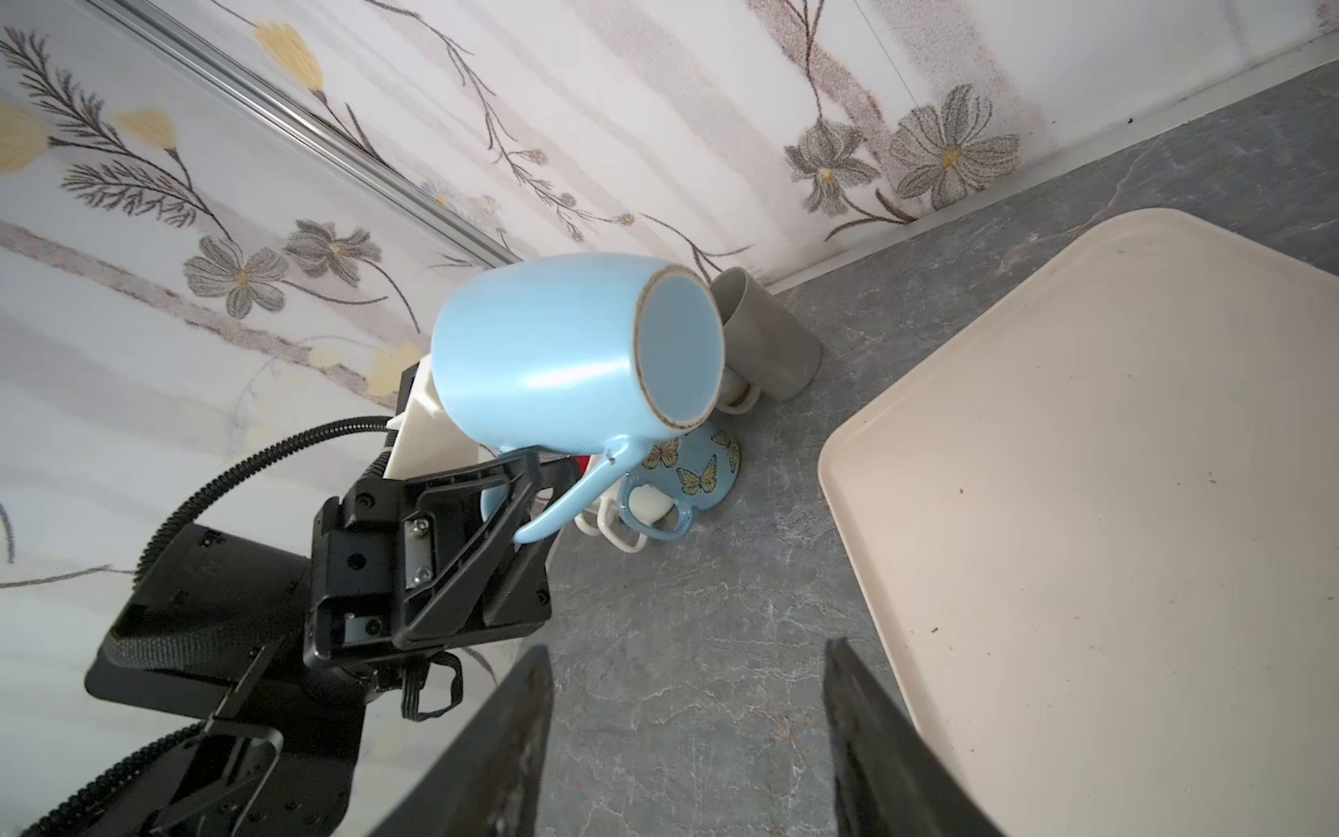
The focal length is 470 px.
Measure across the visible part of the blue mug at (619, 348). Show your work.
Actual span ≈ 11.0 cm
Endpoints: (463, 431), (713, 299)
Span in the image = sqrt((713 - 463)^2 + (431 - 299)^2) = 283 px
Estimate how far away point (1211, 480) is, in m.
0.223
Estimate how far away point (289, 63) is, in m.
0.612
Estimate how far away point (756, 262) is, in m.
0.622
